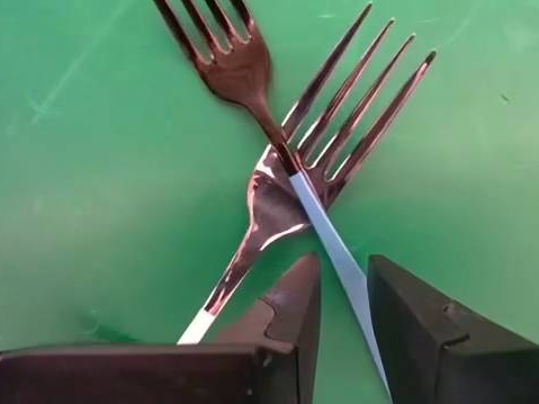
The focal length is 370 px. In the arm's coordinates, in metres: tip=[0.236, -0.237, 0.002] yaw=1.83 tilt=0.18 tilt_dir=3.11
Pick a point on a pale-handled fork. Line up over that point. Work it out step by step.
Pale-handled fork: at (335, 258)
Spot straight below the gripper: (341, 260)
Offset right in the picture ≈ -0.002 m
Offset up in the picture ≈ 0.001 m
Picture right, in the arm's axes = (cos(yaw), sin(yaw)) = (cos(1.83), sin(1.83)) = (-0.256, 0.967)
Picture up, in the arm's axes = (-sin(yaw), cos(yaw)) = (-0.967, -0.256)
Move = offset right · picture right + offset up · picture up = -0.002 · (-0.256, 0.967) + 0.001 · (-0.967, -0.256) = (0.000, -0.002) m
Target = tip + move = (0.236, -0.237) + (0.000, -0.002) = (0.236, -0.239) m
Length of the move = √(0.000² + (-0.002)²) = 0.002 m
Already lined up (within 0.02 m)? 0.002 < 0.02, so yes
